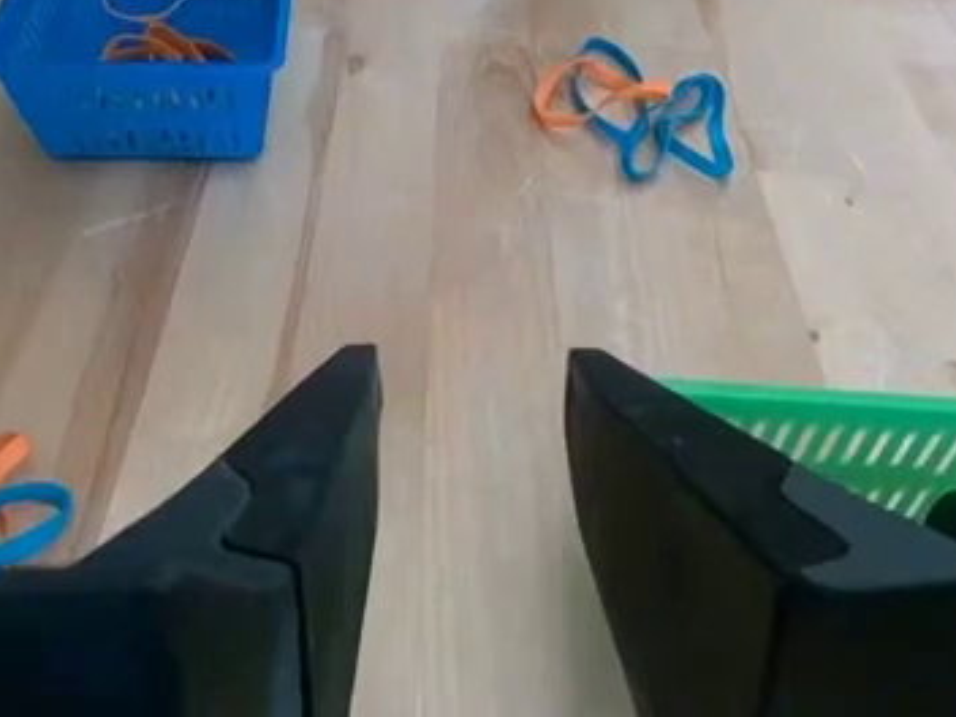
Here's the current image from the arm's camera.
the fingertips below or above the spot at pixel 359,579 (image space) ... above
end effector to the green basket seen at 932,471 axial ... 11.1 centimeters
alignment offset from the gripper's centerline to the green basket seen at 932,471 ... right by 14.1 centimeters; down by 9.4 centimeters
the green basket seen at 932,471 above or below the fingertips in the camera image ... below
